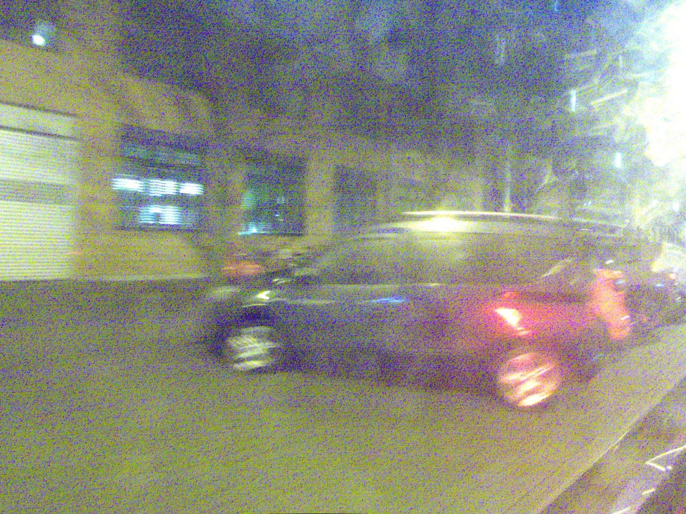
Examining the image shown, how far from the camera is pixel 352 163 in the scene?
15.7m

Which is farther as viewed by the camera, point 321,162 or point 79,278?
point 321,162

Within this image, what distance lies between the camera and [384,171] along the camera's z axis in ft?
55.6

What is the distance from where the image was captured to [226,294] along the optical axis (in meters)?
4.78

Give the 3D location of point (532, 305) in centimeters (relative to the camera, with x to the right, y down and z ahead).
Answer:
(177, 43, 411)

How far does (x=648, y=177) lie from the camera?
44505 millimetres

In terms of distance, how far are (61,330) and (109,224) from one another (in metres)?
5.29

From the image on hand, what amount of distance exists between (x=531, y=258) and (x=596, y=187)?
32.6 m

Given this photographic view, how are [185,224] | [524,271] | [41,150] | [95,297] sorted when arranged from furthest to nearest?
1. [185,224]
2. [41,150]
3. [95,297]
4. [524,271]

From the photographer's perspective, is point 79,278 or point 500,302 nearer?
point 500,302

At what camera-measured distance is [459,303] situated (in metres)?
4.23

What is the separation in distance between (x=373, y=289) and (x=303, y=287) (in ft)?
2.46

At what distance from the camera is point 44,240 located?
9311 millimetres

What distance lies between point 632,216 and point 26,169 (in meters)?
47.6

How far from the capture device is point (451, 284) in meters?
4.26

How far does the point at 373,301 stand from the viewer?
172 inches

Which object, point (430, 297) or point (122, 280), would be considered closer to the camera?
point (430, 297)

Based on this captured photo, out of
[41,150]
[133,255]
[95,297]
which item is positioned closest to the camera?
[95,297]

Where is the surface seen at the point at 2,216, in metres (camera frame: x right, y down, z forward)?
(-7.35, -0.85, 8.77)

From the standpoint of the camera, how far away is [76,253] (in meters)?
9.70

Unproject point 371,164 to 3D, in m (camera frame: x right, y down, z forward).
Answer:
(1.11, -3.45, 16.45)

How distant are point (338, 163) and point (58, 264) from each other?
9313 mm

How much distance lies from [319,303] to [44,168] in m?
8.44
